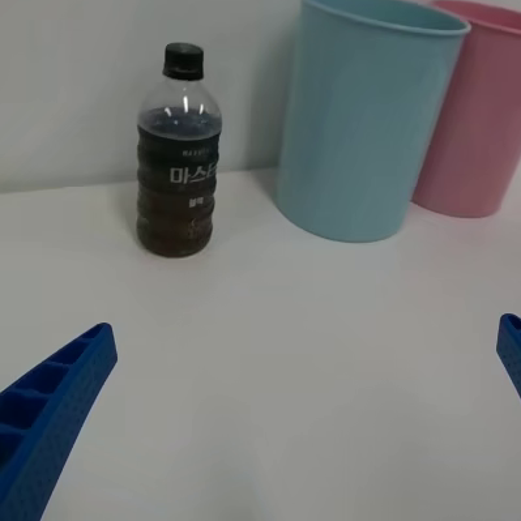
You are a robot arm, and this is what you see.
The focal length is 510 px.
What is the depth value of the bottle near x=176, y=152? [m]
0.407 m
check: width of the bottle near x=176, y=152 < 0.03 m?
No
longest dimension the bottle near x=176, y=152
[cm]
18.6 cm
